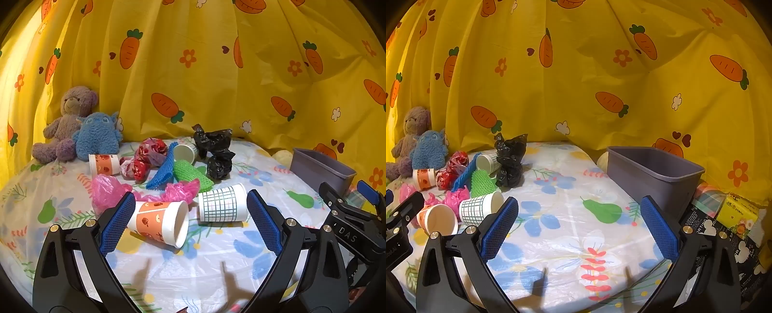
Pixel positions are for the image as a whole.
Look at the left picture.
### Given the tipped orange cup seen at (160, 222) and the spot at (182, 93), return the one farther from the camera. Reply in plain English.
In terms of distance to the camera, between the tipped orange cup seen at (160, 222) and the spot at (182, 93) the larger belongs to the spot at (182, 93).

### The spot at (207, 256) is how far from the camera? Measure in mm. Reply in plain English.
Seen from the camera, the spot at (207, 256) lies at a depth of 176 mm.

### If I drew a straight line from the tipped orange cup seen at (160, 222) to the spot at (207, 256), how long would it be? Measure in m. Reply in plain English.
The real-world distance between the tipped orange cup seen at (160, 222) and the spot at (207, 256) is approximately 0.091 m.

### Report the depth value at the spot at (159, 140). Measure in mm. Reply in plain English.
The estimated depth of the spot at (159, 140) from the camera is 402 mm.

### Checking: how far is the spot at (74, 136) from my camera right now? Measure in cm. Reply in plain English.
Looking through the camera, the spot at (74, 136) is about 41.4 cm away.

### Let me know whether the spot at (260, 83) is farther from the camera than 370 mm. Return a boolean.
true

